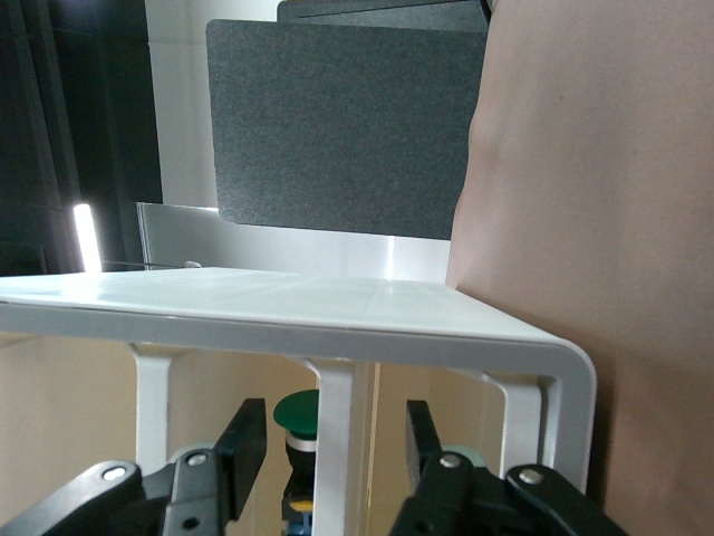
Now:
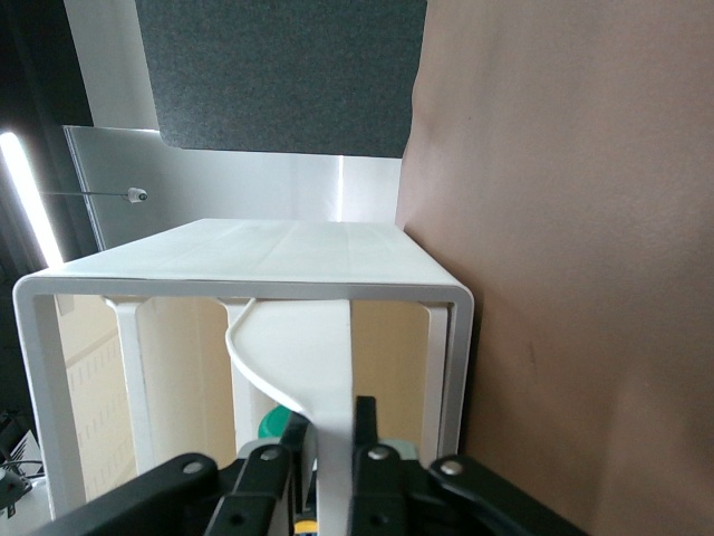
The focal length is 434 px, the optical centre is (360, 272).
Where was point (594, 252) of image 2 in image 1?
out of view
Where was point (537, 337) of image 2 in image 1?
out of view
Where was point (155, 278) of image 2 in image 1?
[26, 300]
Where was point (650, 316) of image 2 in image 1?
out of view
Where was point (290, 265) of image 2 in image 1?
[270, 302]
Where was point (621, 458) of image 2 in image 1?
out of view
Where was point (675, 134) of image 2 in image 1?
out of view
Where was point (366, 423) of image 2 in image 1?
on the gripper
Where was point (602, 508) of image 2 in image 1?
out of view
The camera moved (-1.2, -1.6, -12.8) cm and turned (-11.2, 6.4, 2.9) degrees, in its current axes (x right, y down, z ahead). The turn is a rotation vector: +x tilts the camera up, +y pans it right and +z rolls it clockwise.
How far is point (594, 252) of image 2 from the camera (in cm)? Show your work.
Same point in image 1: out of view, so can't triangulate
Estimated depth: about 16.3 cm
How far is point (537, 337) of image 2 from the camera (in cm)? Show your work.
Same point in image 1: out of view, so can't triangulate
Estimated depth: about 20.6 cm
